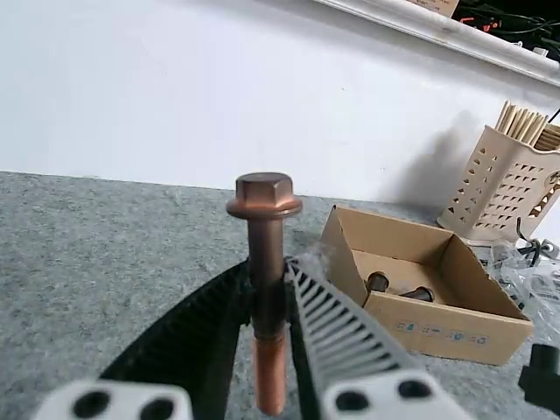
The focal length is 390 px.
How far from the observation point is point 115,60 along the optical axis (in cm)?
39.0

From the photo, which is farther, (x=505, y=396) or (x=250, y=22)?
(x=250, y=22)

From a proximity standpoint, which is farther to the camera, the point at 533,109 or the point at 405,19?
the point at 533,109

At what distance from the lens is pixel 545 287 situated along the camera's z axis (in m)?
0.518

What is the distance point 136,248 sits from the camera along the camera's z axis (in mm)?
350

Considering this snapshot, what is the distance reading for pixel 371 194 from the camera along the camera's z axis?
0.631m

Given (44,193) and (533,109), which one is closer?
(44,193)

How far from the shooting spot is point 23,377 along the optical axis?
219 mm

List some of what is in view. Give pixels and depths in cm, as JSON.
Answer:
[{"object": "stick holder", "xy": [512, 184], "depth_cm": 62.0}, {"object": "white wall", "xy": [175, 87], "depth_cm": 42.5}]

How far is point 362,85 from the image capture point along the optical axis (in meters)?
0.531

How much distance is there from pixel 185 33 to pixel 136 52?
53mm

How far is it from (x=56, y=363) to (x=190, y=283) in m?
0.115

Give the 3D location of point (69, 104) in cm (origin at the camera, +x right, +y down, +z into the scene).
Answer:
(-20.9, -10.5, 39.4)

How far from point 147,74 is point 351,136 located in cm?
28.5

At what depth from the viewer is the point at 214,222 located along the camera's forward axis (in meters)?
0.427

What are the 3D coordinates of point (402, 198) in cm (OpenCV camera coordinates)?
(20.5, -2.0, 66.1)

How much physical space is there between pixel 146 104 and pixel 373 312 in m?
0.311

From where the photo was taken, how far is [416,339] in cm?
32.2
